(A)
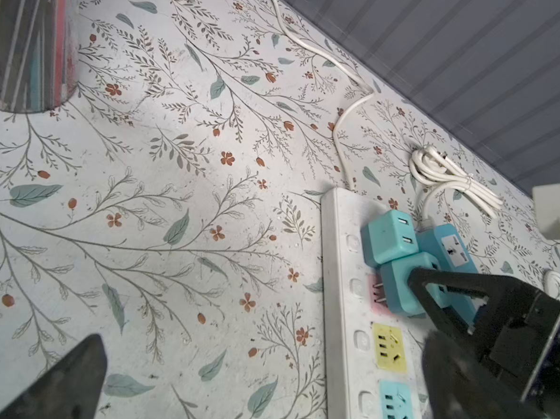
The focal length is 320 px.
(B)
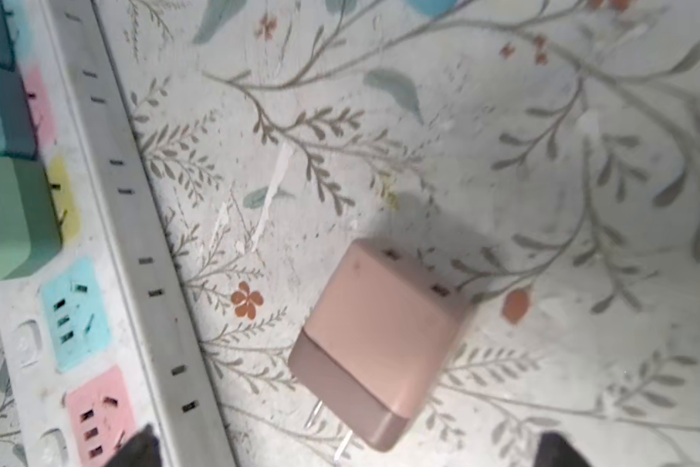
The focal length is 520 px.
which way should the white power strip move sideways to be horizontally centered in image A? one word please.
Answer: Left
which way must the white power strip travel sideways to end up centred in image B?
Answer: Right
